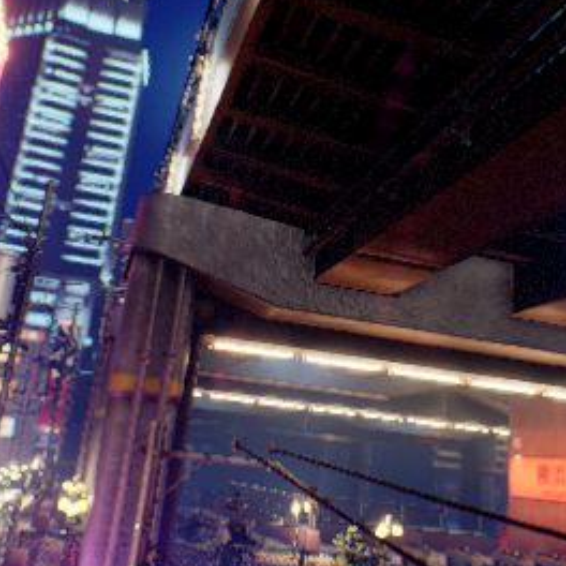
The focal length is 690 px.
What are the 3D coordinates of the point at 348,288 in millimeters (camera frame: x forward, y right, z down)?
(16619, 1607, 92)

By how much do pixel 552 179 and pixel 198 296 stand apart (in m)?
9.55

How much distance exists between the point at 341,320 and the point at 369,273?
1.72 m

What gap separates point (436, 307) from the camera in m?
17.2

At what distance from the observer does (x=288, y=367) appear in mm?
30345

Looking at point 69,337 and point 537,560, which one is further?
point 69,337

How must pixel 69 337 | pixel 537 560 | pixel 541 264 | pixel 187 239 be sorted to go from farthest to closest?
pixel 69 337
pixel 537 560
pixel 541 264
pixel 187 239

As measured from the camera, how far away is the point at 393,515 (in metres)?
60.8

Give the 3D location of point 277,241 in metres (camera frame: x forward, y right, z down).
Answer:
(16.37, -0.11, -1.04)

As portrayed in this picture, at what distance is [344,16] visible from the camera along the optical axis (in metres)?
8.95

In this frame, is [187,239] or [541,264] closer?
[187,239]

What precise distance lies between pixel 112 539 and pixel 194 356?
436 cm

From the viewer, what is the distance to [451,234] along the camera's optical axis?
12516 millimetres

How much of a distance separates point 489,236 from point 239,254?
6.02 m

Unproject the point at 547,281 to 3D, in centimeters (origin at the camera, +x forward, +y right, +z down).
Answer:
(1647, 643, -6)

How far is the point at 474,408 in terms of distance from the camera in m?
34.0

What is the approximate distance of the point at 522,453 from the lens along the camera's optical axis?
28.9m

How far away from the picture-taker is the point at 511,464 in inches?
1151

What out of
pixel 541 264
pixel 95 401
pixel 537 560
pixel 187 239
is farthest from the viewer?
pixel 95 401

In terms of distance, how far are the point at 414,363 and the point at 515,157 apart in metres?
9.75

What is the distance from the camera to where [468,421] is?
1329 inches

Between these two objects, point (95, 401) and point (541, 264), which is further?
point (95, 401)

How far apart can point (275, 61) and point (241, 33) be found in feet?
2.18
